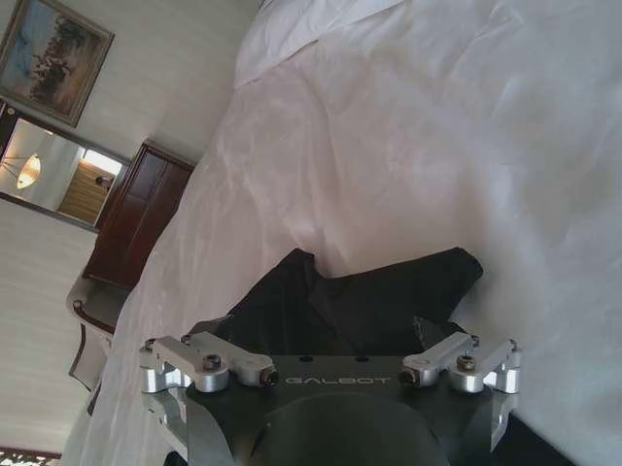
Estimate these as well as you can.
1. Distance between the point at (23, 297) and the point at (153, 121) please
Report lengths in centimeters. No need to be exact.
~192 cm.
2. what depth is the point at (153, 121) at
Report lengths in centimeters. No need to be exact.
~324 cm.
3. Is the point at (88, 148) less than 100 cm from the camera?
No.
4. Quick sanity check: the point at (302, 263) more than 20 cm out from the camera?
Yes.
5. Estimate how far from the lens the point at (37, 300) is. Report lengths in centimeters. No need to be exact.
~336 cm.
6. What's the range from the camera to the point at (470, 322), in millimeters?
~222 mm.
